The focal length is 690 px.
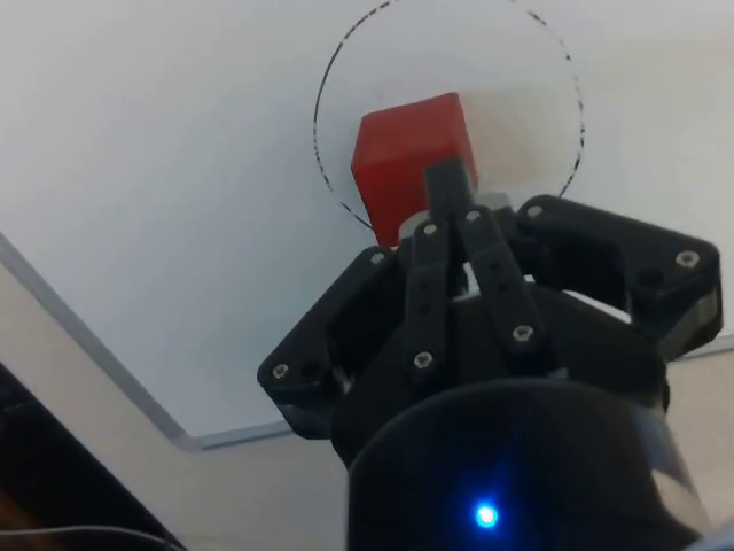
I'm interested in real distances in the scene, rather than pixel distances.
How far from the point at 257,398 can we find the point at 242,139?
21.8cm

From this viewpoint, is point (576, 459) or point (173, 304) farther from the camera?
point (173, 304)

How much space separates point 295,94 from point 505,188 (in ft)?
0.388

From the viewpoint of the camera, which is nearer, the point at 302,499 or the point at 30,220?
the point at 30,220

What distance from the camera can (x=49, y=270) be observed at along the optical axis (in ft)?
1.457

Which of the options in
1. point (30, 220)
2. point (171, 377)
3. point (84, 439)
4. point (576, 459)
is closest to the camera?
point (576, 459)

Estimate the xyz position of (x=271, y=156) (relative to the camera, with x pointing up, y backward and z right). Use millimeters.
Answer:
(69, -368, -52)

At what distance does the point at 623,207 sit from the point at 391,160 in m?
0.142

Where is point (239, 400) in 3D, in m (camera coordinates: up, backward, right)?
(-0.083, -0.514, -0.096)

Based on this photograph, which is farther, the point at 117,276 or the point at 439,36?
the point at 117,276

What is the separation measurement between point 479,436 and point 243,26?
266 mm

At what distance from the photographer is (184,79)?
34.4 cm

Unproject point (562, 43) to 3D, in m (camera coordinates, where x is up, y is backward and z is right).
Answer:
(0.109, -0.313, 0.086)

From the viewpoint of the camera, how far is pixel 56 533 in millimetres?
773

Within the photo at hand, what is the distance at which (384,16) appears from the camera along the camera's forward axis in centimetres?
31.3

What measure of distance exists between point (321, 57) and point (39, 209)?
0.653ft

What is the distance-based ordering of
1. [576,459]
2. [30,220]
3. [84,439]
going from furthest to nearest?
1. [84,439]
2. [30,220]
3. [576,459]

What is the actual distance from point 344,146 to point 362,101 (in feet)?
0.089

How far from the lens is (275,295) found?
0.437 meters

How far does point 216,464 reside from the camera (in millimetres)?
584

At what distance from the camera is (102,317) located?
469 millimetres

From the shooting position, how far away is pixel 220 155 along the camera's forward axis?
371mm

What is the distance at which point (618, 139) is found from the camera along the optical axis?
0.342 m
